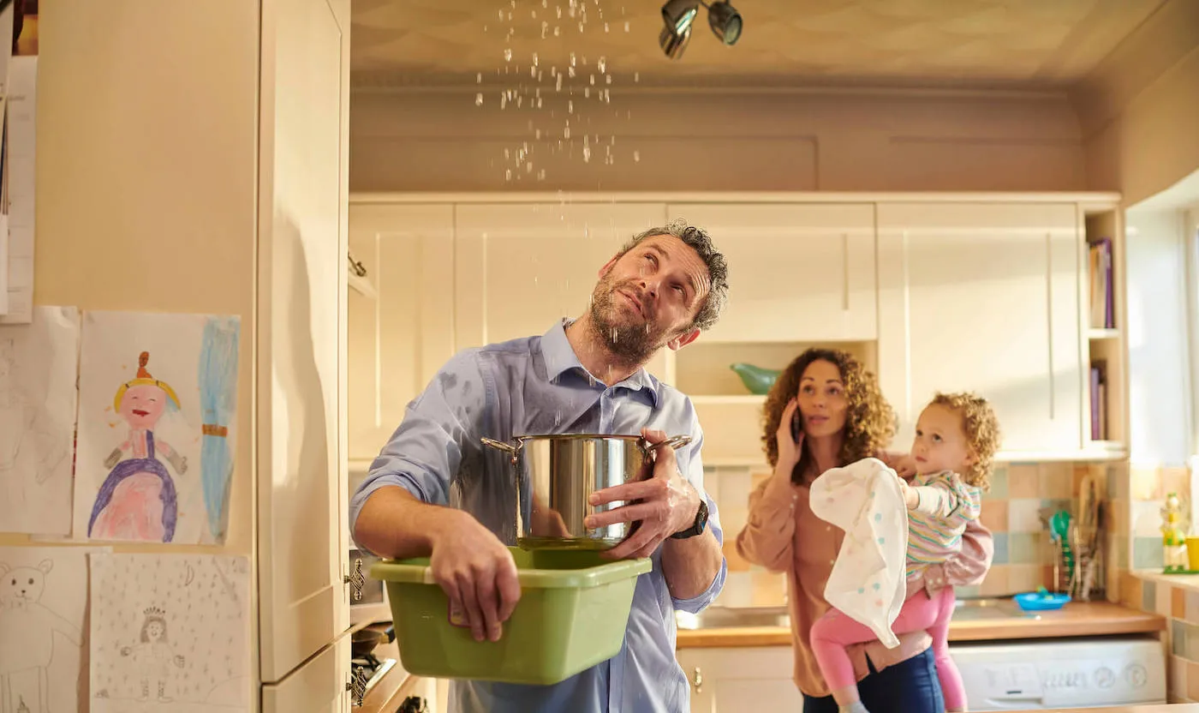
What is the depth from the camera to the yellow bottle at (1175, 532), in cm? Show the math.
Edge pixels: (1170, 492), (1176, 572)
Real span across the line of sight ≈ 27.3 cm
Apparent span = √((1176 − 1170)² + (572 − 492)²) = 80 px
Focal length ≈ 1010 px
Depth = focal length × real span / apparent span = 1010 × 27.3 / 80 = 344.7 cm
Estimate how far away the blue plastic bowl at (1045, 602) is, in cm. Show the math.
Edge pixels: (1015, 602), (1070, 599)
Real span across the line of sight ≈ 19.1 cm
Apparent span = √((1070 − 1015)² + (602 − 599)²) = 55 px
Depth = focal length × real span / apparent span = 1010 × 19.1 / 55 = 350.7 cm
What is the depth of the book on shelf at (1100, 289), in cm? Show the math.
Edge pixels: (1101, 239), (1102, 329)
Real span across the line of sight ≈ 32.0 cm
Apparent span = √((1102 − 1101)² + (329 − 239)²) = 90 px
Depth = focal length × real span / apparent span = 1010 × 32.0 / 90 = 359.1 cm
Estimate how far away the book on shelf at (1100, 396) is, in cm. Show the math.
Edge pixels: (1099, 363), (1098, 440)
Real span across the line of sight ≈ 27.2 cm
Apparent span = √((1099 − 1098)² + (440 − 363)²) = 77 px
Depth = focal length × real span / apparent span = 1010 × 27.2 / 77 = 356.8 cm
